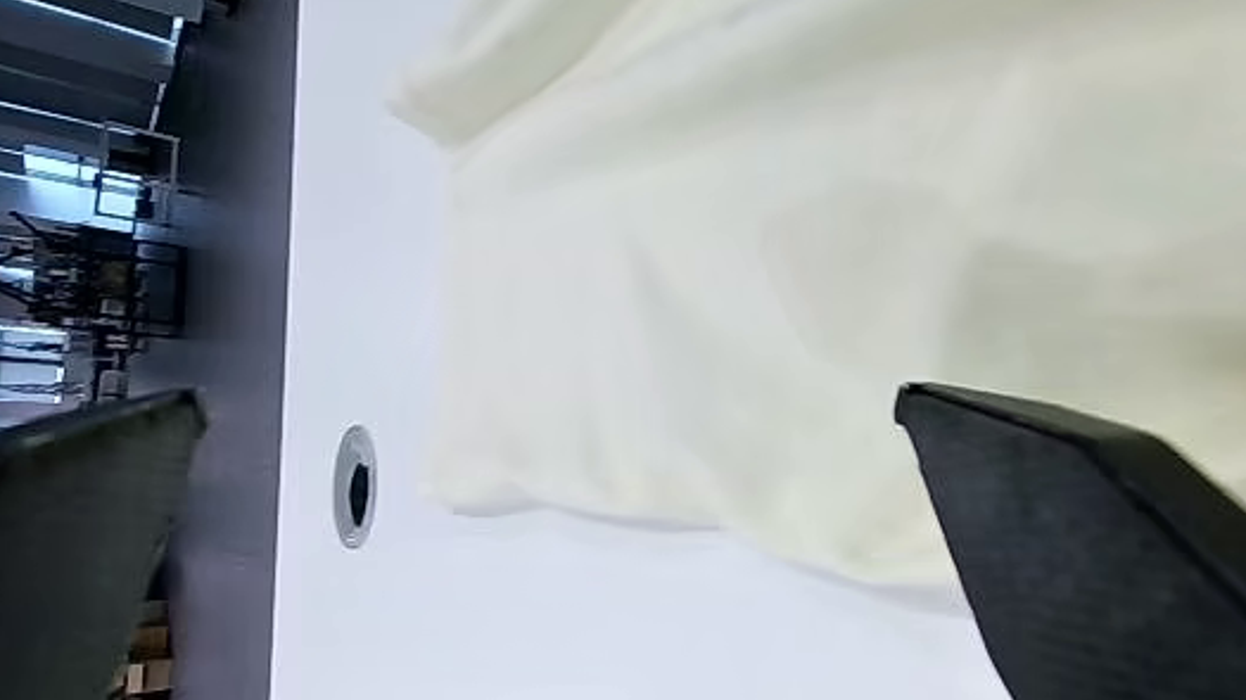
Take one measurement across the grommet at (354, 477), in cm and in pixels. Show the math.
True size ≈ 7.2 cm
Endpoints: (354, 425), (354, 546)
Apparent size = 546 − 425 = 121 px
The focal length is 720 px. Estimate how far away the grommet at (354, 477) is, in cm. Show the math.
Distance from the camera = focal length × true size ÷ apparent size = 720 × 7.2 ÷ 121 = 42.8 cm
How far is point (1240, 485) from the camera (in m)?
0.092
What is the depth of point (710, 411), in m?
0.185
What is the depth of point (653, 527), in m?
0.200
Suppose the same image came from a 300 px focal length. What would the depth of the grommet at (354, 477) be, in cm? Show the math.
Distance from the camera = focal length × true size ÷ apparent size = 300 × 7.2 ÷ 121 = 17.9 cm
